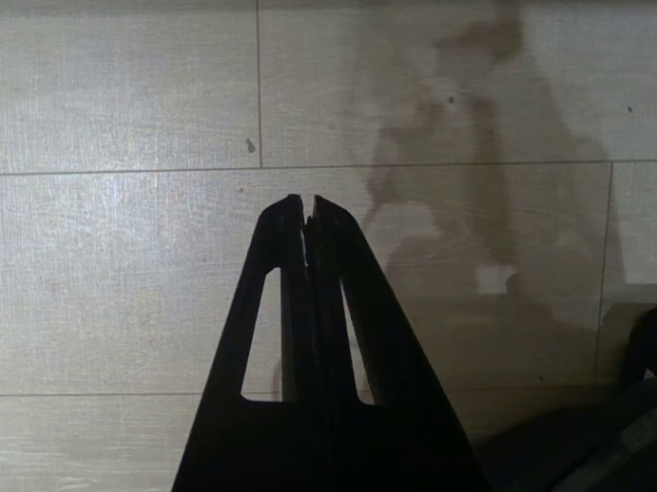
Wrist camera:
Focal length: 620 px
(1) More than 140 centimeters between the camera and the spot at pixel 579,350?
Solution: No
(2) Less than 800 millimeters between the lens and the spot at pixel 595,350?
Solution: Yes
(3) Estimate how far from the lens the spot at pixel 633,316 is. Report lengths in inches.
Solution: 22.0
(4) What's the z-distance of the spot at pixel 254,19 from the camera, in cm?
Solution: 48.1
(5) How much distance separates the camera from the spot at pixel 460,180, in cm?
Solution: 52.3
